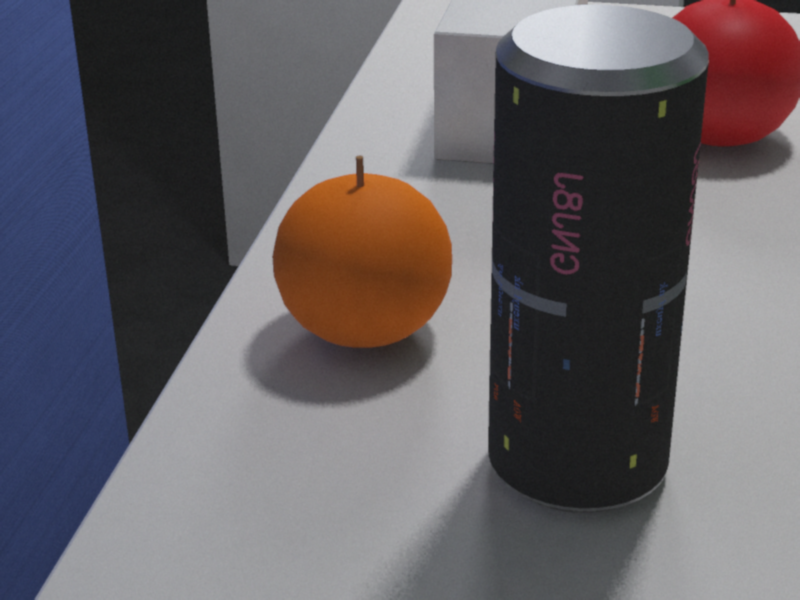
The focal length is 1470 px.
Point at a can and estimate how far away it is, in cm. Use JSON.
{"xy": [590, 250], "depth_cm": 37.0}
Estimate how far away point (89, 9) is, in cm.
295.6
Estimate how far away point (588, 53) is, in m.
0.358
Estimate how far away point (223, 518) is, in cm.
41.8
